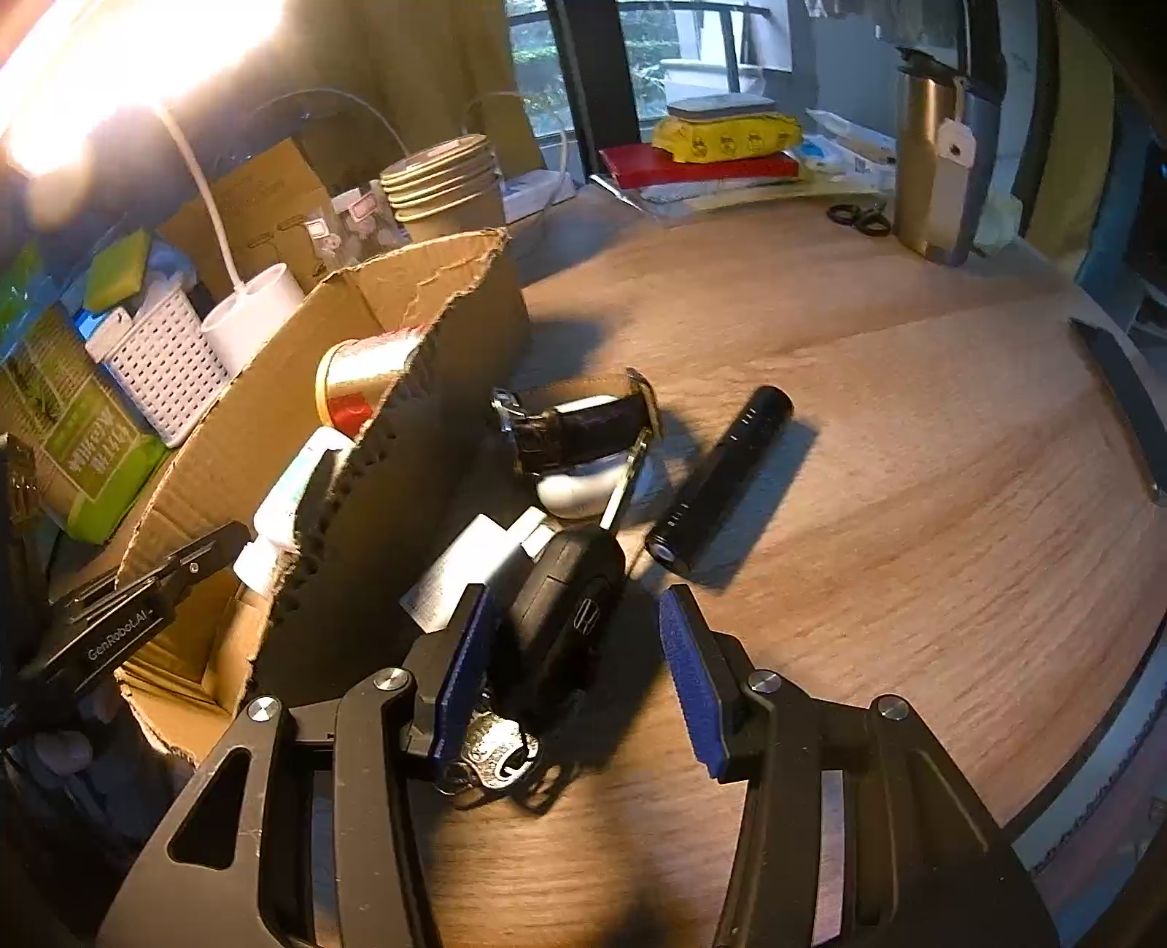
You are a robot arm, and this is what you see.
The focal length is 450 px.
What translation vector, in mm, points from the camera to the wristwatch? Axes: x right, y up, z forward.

(0, 16, 161)

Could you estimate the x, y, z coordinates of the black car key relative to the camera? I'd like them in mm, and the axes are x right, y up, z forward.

(-4, -41, 123)

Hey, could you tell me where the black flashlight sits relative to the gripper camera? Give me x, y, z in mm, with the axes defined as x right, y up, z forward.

(52, -2, 156)

